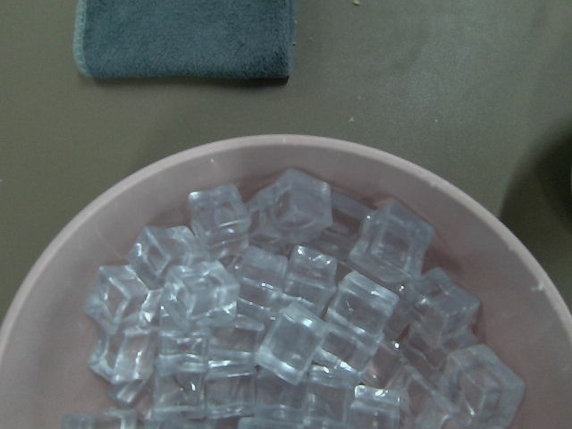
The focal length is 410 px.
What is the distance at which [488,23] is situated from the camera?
0.234 metres

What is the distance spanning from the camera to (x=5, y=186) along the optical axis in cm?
24.7

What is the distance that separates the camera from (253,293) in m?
0.183

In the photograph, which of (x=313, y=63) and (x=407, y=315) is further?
(x=313, y=63)

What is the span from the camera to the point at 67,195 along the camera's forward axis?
0.800 feet

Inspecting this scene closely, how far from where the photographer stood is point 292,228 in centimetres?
17.9

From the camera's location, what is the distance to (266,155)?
170mm

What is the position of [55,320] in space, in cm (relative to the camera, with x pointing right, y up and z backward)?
(-10.2, -4.7, -18.1)

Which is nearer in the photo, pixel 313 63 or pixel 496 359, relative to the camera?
pixel 496 359

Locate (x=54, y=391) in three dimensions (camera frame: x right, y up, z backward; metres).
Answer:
(-0.104, -0.079, -0.183)

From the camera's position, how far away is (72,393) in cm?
18.6

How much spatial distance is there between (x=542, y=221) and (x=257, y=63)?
0.179m

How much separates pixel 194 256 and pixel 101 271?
0.042m

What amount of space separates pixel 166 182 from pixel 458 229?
132 mm

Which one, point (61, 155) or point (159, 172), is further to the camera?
point (61, 155)

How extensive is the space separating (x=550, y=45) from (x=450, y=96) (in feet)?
0.206

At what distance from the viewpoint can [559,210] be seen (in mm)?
226

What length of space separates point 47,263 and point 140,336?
0.050m

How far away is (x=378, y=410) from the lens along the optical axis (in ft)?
0.589

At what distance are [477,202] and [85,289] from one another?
204 mm

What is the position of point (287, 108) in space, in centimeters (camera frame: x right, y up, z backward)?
(0.0, 6.0, -23.8)
